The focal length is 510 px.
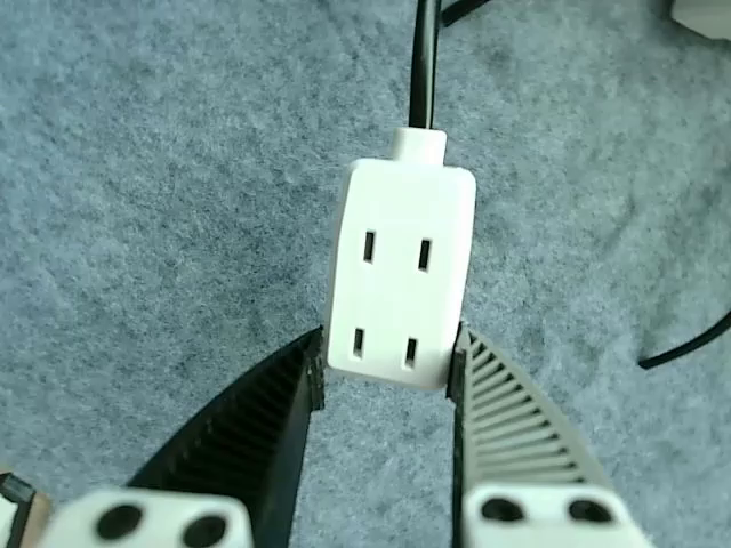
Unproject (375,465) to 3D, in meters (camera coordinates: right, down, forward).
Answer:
(0.004, 0.082, 0.222)

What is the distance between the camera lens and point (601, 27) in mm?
173

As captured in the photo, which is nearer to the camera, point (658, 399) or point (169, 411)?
point (169, 411)

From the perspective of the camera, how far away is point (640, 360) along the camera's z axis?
0.722 feet

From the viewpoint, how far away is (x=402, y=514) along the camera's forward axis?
0.764 ft

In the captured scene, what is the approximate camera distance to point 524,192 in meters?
0.188

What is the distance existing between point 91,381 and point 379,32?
6.29 inches

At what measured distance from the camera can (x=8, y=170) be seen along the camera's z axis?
0.163 meters

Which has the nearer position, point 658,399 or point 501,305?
point 501,305

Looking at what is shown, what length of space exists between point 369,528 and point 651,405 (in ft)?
0.450

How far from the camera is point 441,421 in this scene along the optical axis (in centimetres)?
21.8

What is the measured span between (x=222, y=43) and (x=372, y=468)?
6.83 inches

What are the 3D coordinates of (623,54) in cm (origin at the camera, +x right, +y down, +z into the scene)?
(8.7, -7.5, 17.6)

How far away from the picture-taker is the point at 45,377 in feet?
0.619

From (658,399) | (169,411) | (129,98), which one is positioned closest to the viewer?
(129,98)

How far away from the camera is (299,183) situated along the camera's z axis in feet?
0.579

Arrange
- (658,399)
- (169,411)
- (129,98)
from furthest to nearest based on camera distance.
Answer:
(658,399)
(169,411)
(129,98)

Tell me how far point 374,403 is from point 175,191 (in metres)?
0.112

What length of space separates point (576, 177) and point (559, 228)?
2.0 cm

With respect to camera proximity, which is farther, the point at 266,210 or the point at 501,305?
the point at 501,305

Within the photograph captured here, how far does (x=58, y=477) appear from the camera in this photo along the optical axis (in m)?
0.204

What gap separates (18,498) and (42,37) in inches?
6.54

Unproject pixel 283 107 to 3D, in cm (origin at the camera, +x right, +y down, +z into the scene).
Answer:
(-2.7, -5.4, 16.8)
